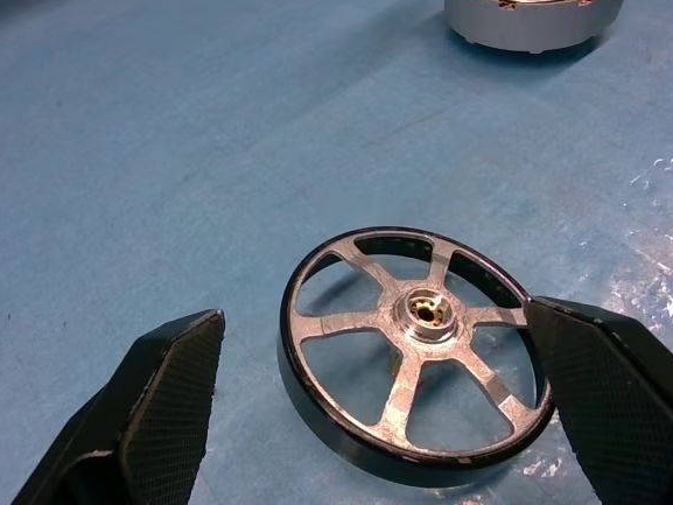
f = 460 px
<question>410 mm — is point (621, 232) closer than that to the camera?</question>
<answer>Yes</answer>
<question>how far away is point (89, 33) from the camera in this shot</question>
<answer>318 mm</answer>
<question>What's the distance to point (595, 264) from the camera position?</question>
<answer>170 mm</answer>
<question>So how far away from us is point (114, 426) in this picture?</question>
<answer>63 mm</answer>
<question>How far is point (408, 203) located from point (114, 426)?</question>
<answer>153 mm</answer>
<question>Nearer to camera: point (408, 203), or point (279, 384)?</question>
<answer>Point (279, 384)</answer>
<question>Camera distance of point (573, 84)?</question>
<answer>228 mm</answer>
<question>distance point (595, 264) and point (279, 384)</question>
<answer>123 mm</answer>
